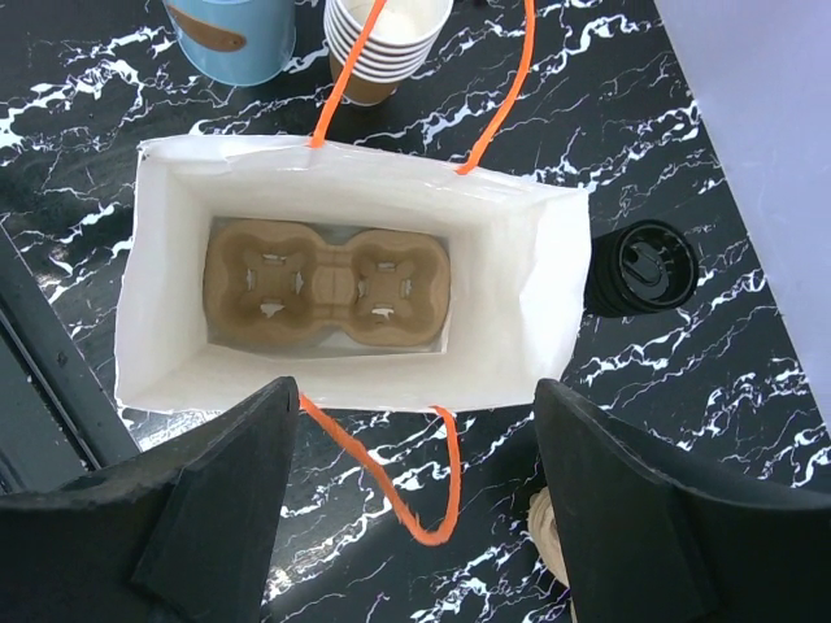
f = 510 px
Quick check: is the lidless brown cup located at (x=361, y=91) more than 62 cm away from the fingertips on the gripper, as the crow flies?
A) No
B) Yes
A
In terms of the image's left and right, which way does the lidless brown cup go to reach the bag located at (x=514, y=234)?
A) right
B) left
A
On screen, must the bag located at (x=514, y=234) move down or up to reach the lidless brown cup?
A) up
B) down
A
Would the gripper's fingertips pass the bag located at (x=514, y=234) on a forward move of 30 cm?
A) No
B) Yes
B
